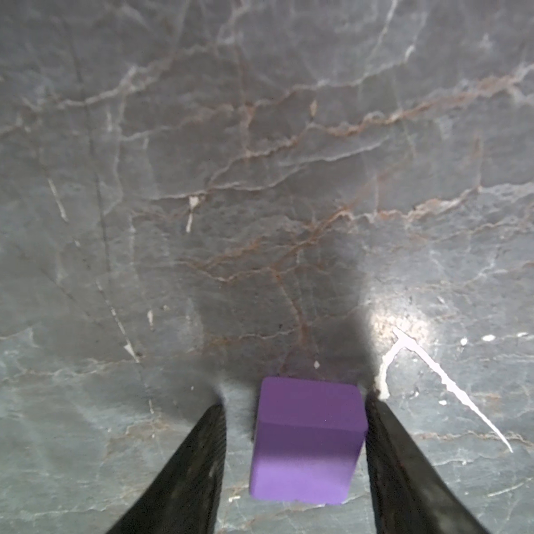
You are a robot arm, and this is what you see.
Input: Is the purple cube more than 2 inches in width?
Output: No
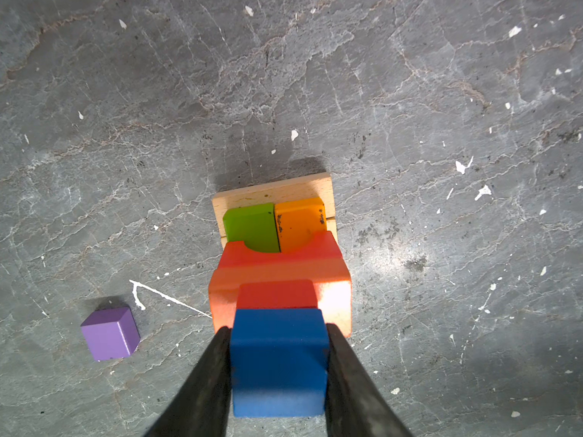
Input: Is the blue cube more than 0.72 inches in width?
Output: Yes
